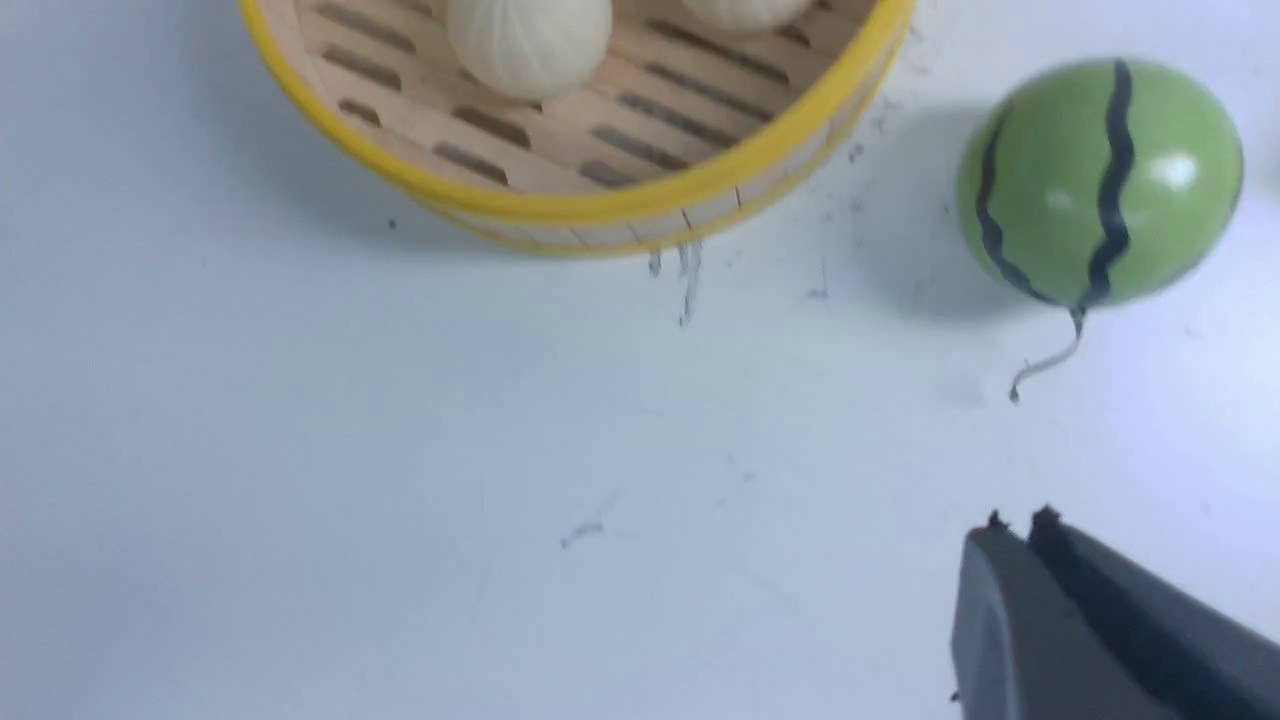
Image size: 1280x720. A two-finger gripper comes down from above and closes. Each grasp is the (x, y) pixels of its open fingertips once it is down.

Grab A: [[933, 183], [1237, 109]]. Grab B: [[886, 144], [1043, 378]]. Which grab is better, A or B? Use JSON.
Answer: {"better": "A", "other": "slips"}

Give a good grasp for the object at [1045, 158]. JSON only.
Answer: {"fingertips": [[983, 82], [1197, 304]]}

